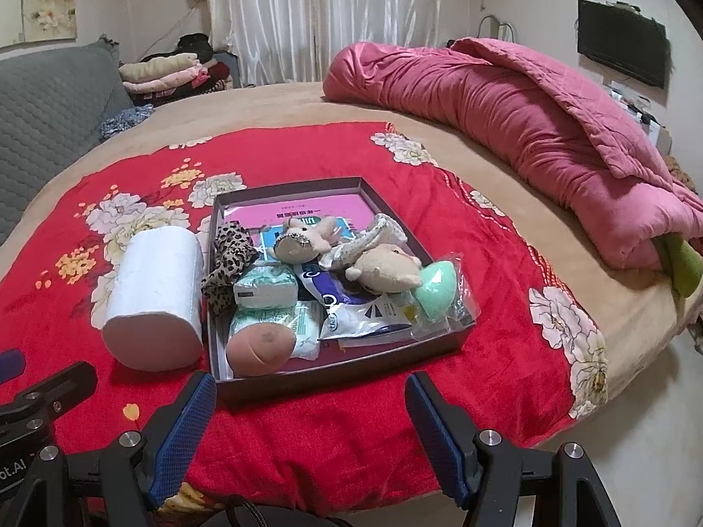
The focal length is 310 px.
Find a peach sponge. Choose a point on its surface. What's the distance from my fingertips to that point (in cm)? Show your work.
Where the fingertips would meet: at (315, 377), depth: about 12.9 cm
Peach sponge: at (261, 350), depth: about 20.5 cm
Forward = object depth - fingertip depth = 20.5 - 12.9 = 7.6 cm
Right of the fingertips: about -3.6 cm
Down from the fingertips: about 0.3 cm
Distance = sqrt(forward^2 + right^2 + down^2) = sqrt(7.6^2 + (-3.6)^2 + 0.3^2) = 8.4 cm
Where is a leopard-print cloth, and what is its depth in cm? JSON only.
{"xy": [228, 260], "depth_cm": 26.4}
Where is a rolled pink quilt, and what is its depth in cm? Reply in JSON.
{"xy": [519, 114], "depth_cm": 48.8}
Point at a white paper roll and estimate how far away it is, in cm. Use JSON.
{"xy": [157, 294], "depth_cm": 23.0}
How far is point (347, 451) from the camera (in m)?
0.206
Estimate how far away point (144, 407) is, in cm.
22.9
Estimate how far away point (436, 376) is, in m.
0.236
